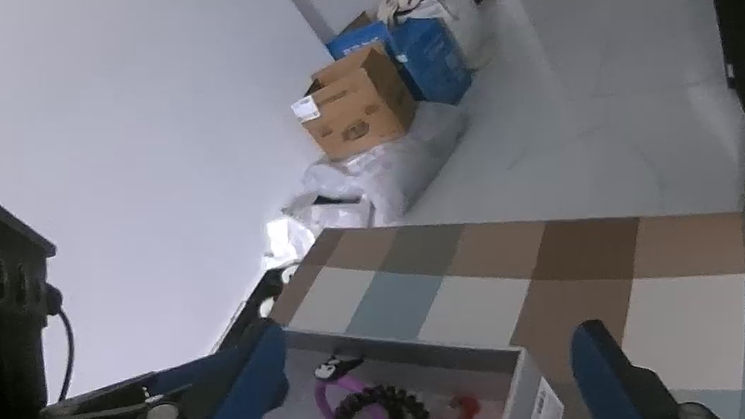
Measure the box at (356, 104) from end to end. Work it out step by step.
True size ≈ 29.2 cm
Endpoints: (308, 132), (401, 80)
Size in pixels = √((401 − 308)² + (132 − 80)²) = 107 px
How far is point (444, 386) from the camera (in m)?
0.204
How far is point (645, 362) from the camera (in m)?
0.179
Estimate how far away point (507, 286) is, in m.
0.259
